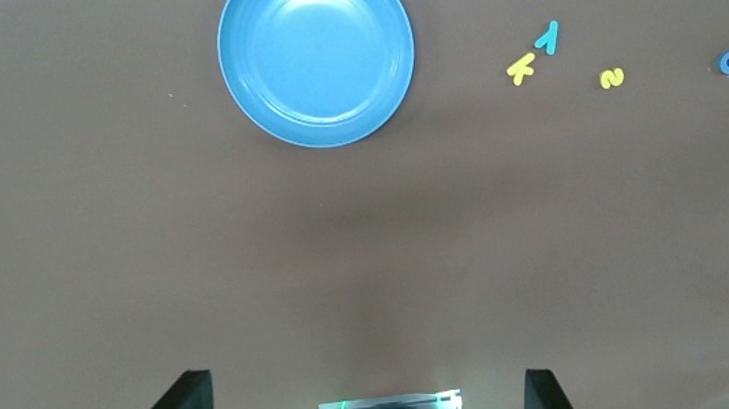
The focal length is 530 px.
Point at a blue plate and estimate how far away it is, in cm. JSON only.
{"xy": [316, 47], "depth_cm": 55.0}
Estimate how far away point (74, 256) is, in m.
0.626
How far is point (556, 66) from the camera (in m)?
0.569
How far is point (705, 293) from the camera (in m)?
0.668
